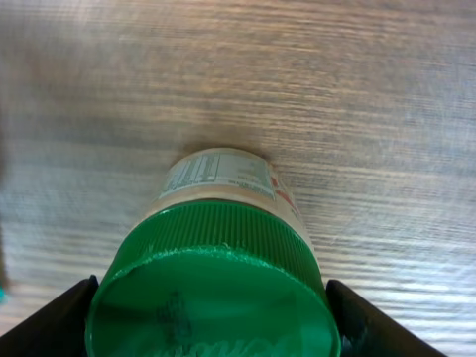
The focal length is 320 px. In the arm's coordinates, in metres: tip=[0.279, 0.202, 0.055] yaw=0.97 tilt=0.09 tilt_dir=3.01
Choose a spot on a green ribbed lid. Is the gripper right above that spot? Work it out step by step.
Green ribbed lid: at (209, 288)
Going straight down, the gripper lands at: (210, 296)
Offset right in the picture ≈ 0.000 m
Offset up in the picture ≈ 0.017 m
Picture right, in the arm's axes = (cos(yaw), sin(yaw)) = (cos(0.97), sin(0.97)) = (0.565, 0.825)
Picture up, in the arm's axes = (-sin(yaw), cos(yaw)) = (-0.825, 0.565)
Move = offset right * picture right + offset up * picture up = 0.000 * (0.565, 0.825) + 0.017 * (-0.825, 0.565) = (-0.014, 0.010) m
New position = tip + move = (0.279, 0.202) + (-0.014, 0.010) = (0.265, 0.212) m
Distance to move = sqrt((-0.014)^2 + 0.010^2) = 0.017 m
Lined up (within 0.02 m)? 0.017 < 0.02, so yes
